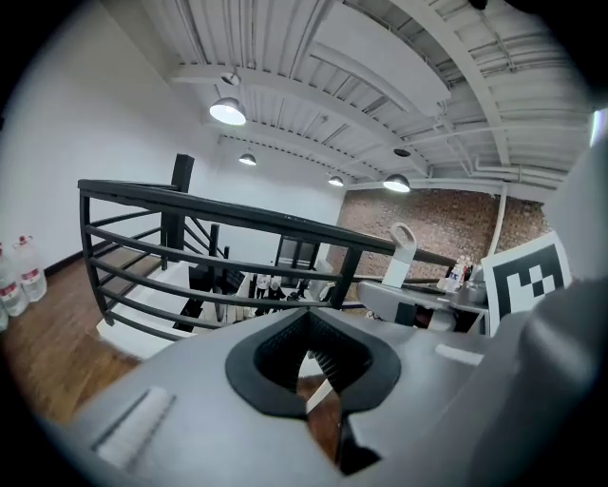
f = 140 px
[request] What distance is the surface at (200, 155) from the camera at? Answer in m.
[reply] Maybe 3.23 m.
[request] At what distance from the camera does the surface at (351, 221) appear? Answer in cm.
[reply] The depth is 563 cm.
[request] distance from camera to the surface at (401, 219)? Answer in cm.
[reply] That's 343 cm.
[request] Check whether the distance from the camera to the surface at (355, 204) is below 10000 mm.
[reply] Yes.
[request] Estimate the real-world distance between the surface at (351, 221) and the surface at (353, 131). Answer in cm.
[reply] 350 cm
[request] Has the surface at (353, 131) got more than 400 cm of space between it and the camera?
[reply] No.
